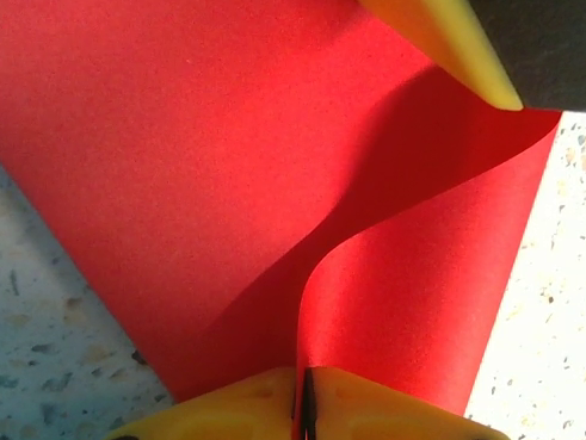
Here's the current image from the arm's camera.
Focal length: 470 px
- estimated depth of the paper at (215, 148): 8.0 cm
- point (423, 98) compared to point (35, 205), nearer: point (35, 205)
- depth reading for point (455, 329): 10.8 cm
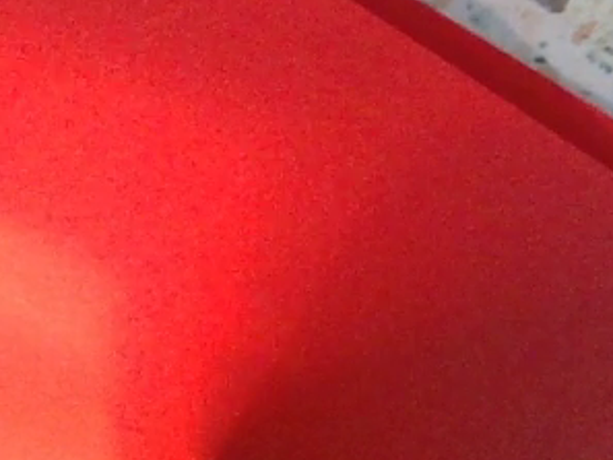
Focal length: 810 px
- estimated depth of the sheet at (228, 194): 8.3 cm
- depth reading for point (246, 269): 8.4 cm
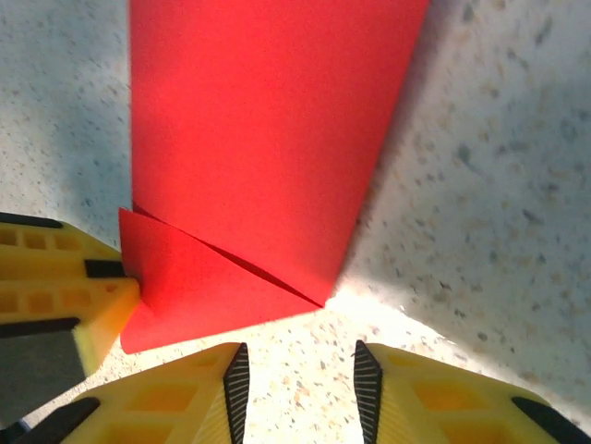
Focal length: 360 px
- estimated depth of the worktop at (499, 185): 8.4 cm
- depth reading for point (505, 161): 8.3 cm
